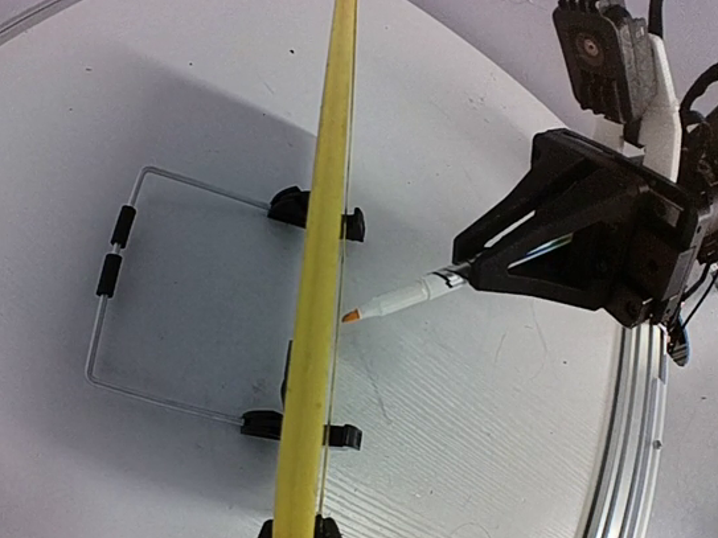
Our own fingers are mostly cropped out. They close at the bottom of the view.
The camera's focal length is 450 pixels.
Q: tell me up or down in the wrist image to point at the marker at (442,280)
A: up
Q: what depth is the marker at (442,280) at
A: 17.4 centimetres
Q: Where does the marker at (442,280) sit, left or right, with respect to the gripper?
A: right
